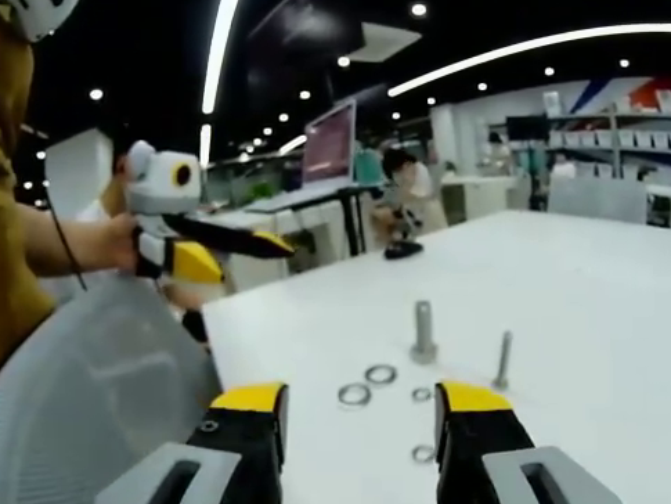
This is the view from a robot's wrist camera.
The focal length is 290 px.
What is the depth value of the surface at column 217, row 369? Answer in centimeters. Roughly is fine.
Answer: 34cm
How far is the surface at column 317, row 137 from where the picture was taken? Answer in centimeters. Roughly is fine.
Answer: 99cm
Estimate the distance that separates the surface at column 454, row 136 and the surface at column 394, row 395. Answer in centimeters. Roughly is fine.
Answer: 478cm
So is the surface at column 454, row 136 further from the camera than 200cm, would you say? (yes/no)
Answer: yes
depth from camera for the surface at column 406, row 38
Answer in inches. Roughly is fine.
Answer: 108in
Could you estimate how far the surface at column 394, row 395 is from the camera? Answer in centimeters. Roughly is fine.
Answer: 25cm
